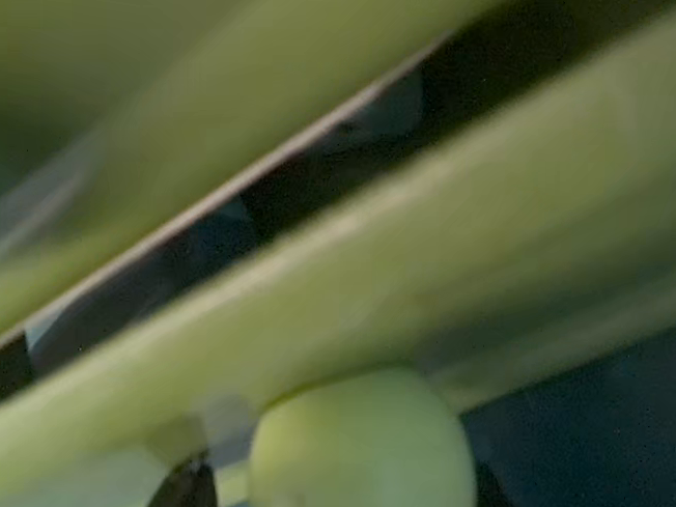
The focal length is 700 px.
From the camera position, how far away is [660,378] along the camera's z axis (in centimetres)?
10.3

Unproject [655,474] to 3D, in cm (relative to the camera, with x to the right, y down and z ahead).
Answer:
(4.3, 2.7, 10.3)

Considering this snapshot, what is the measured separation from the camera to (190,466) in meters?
0.098

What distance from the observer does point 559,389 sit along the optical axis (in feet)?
0.360

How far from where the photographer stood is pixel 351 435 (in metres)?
0.080

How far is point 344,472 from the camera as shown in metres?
0.079

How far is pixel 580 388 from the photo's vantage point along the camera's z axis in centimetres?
10.8

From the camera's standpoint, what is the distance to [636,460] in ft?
0.341

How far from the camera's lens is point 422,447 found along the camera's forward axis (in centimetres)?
8.1

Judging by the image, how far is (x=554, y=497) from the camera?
110 millimetres
